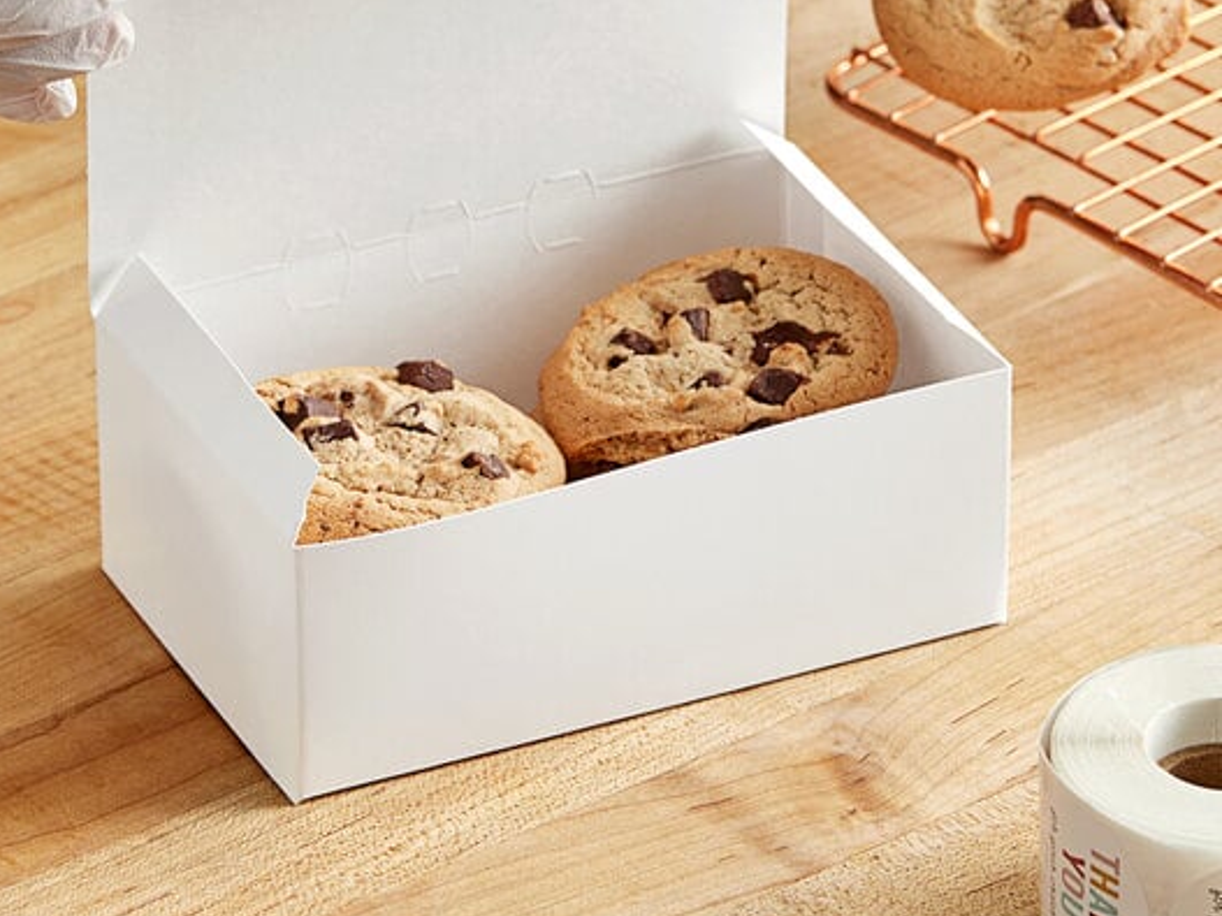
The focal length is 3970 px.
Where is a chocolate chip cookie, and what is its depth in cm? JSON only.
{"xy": [715, 355], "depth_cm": 85.9}
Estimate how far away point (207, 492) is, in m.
0.804
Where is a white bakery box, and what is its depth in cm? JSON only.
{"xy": [469, 237], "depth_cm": 90.9}
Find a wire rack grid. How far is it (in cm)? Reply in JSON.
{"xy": [1086, 149], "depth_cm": 98.0}
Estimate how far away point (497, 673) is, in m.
0.800
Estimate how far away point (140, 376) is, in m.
0.821
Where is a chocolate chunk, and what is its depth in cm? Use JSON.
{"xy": [796, 337], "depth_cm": 85.8}
